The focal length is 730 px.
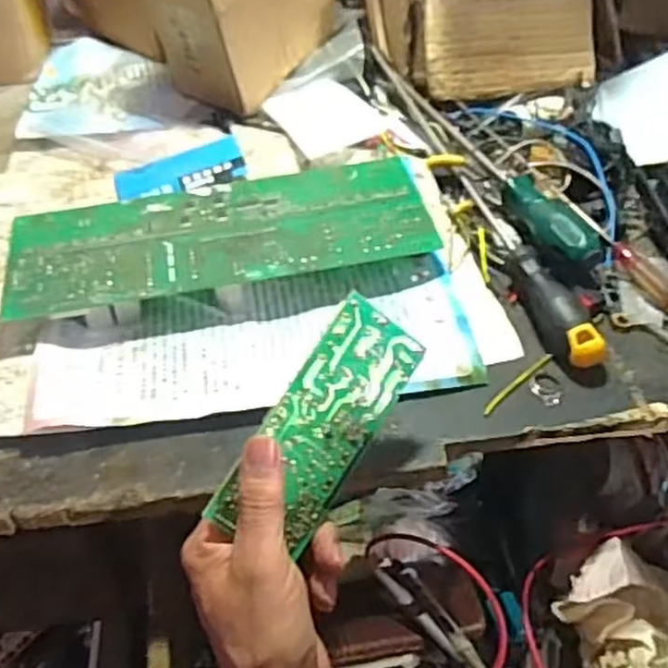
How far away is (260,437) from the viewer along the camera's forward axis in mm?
360

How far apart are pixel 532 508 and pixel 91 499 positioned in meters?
0.313

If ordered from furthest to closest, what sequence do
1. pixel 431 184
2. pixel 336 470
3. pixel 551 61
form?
pixel 551 61
pixel 431 184
pixel 336 470

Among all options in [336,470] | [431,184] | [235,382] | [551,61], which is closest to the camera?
[336,470]

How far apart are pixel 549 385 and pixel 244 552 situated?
0.220 metres

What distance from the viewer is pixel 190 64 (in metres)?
0.646

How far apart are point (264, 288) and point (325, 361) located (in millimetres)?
146

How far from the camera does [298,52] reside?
0.680 meters

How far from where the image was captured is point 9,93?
70.0cm

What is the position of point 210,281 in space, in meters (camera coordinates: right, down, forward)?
(-0.082, -0.035, 0.484)

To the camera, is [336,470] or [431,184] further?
[431,184]

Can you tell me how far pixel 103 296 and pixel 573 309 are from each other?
0.979 ft

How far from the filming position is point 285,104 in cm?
65.5

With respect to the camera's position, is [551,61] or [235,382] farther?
[551,61]

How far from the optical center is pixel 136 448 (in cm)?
42.6

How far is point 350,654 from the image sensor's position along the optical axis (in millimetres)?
493

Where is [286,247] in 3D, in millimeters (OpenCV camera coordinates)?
(-32, -59, 501)

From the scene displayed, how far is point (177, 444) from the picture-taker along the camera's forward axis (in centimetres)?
43.0

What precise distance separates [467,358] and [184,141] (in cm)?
33.0

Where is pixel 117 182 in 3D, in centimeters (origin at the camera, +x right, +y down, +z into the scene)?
(-18.1, -12.7, 60.8)

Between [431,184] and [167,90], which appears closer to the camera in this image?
[431,184]

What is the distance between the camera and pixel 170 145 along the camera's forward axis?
634 mm

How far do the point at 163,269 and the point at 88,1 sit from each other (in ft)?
1.372
